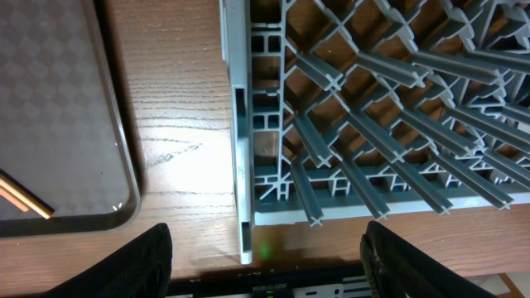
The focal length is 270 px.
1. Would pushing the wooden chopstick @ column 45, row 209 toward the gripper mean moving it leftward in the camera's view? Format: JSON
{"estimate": "no"}
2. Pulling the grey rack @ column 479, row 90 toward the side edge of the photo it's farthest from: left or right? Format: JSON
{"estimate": "left"}
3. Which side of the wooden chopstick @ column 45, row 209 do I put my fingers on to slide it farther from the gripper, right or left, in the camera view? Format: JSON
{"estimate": "right"}
